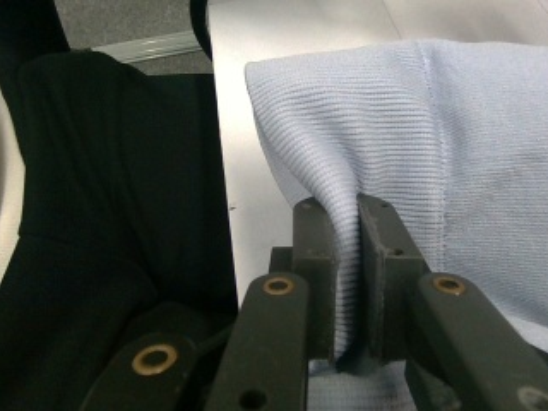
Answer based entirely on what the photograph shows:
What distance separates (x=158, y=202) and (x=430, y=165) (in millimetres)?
211

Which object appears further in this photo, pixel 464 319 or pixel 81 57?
pixel 81 57

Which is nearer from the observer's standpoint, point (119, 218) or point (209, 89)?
point (119, 218)

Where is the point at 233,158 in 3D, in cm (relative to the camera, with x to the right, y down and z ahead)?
(-1.9, -2.3, 18.3)

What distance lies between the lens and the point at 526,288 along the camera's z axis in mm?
115

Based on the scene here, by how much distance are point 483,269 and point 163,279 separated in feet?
0.731

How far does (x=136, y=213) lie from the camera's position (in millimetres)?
274

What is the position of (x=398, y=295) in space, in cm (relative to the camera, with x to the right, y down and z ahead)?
(2.6, 1.9, 7.6)

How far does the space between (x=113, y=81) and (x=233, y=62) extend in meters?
0.140

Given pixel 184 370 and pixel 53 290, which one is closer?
pixel 184 370

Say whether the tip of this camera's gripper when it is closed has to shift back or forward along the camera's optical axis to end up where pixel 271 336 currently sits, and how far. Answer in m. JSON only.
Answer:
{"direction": "back", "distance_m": 0.053}

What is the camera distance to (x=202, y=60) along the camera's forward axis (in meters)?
1.174

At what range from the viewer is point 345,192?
10.2 cm

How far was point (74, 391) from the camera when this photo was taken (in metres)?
0.218

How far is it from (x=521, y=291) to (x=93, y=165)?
0.881 feet

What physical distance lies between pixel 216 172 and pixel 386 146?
0.629 feet

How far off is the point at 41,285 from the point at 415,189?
21.7cm

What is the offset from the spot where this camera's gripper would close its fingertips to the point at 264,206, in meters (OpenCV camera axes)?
(-0.022, -0.006, 0.057)

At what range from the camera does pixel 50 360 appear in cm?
22.0

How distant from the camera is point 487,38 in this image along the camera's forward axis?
0.203m

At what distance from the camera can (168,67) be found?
3.841 feet

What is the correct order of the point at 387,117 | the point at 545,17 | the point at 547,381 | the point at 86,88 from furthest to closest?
1. the point at 86,88
2. the point at 545,17
3. the point at 387,117
4. the point at 547,381

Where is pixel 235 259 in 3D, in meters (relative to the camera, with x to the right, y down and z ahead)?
(-0.016, 0.023, 0.158)

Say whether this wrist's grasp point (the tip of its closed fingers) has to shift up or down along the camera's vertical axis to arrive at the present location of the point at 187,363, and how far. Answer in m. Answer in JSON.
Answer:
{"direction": "down", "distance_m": 0.018}

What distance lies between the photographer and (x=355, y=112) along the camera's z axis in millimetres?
113

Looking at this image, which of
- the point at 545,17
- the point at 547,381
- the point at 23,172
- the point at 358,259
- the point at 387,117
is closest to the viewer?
the point at 547,381

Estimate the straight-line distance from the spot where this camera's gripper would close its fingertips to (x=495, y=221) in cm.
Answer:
5.7
